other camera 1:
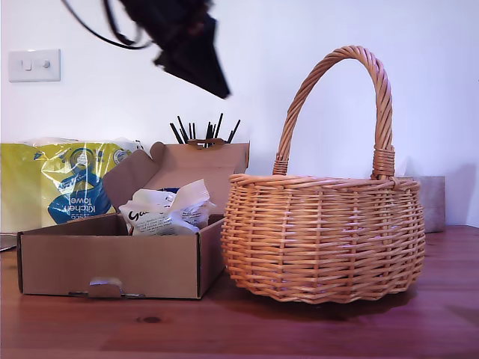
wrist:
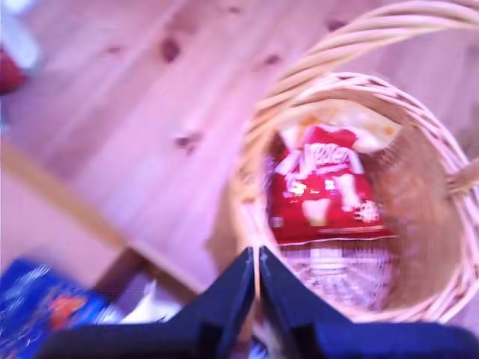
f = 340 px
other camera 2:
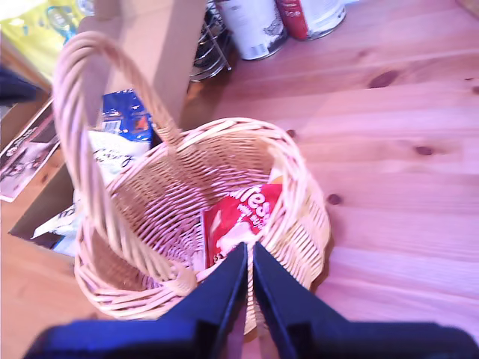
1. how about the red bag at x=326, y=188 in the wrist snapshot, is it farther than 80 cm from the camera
No.
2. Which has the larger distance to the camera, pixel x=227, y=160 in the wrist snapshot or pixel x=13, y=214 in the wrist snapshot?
pixel x=227, y=160 in the wrist snapshot
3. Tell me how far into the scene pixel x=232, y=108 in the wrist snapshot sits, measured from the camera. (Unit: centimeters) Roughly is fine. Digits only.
41
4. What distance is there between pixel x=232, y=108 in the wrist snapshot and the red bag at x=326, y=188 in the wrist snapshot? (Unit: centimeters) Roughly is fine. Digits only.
16
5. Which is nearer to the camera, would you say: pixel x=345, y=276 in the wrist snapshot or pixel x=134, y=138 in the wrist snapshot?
pixel x=345, y=276 in the wrist snapshot
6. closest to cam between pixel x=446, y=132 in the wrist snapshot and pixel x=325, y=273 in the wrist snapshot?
pixel x=446, y=132 in the wrist snapshot
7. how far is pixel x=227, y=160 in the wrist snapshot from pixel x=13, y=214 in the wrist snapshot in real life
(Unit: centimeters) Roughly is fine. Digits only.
21
